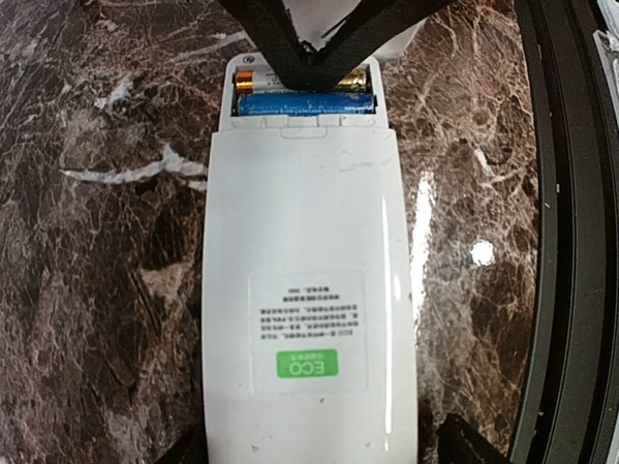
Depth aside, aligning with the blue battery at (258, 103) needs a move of twenty-two millimetres left and eighty-six millimetres up.
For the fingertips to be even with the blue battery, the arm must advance forty-eight millimetres.
